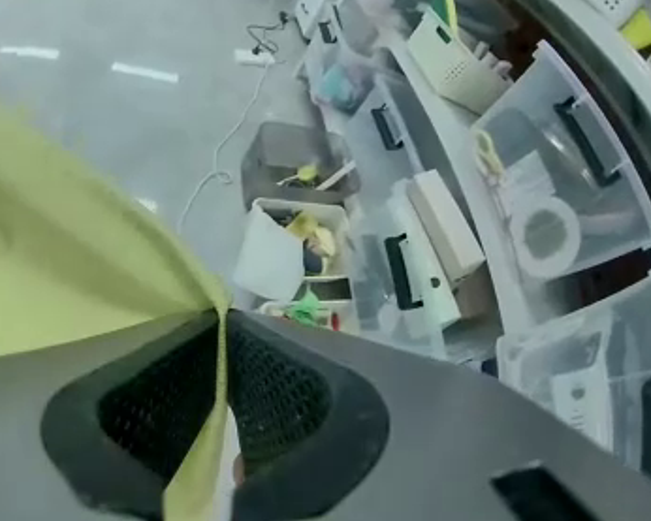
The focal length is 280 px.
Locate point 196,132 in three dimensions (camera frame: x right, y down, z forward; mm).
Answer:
(-468, -469, 910)

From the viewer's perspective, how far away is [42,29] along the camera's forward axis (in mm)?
547

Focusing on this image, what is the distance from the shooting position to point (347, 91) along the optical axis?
1021 mm

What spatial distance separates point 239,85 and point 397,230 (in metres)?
0.980

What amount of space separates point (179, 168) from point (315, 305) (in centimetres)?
63.0

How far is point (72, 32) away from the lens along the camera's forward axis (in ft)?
2.103

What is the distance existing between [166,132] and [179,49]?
54.9 cm

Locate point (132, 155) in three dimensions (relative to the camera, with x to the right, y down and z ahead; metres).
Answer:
(-0.626, -0.326, 0.744)

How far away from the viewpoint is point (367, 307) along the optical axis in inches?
34.63

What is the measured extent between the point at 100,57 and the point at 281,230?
107.2cm

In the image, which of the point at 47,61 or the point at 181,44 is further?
the point at 181,44

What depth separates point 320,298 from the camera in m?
0.877

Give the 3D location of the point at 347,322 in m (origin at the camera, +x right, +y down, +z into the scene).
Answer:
(0.072, 0.200, 0.985)

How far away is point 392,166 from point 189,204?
0.658 meters

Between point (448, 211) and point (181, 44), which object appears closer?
point (448, 211)

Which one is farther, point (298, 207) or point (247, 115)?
point (247, 115)

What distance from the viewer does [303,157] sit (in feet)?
3.543

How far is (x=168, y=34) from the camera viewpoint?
94.1 centimetres

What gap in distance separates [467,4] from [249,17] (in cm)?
132.4

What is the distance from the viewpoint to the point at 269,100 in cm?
117.6

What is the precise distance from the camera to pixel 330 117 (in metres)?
1.116
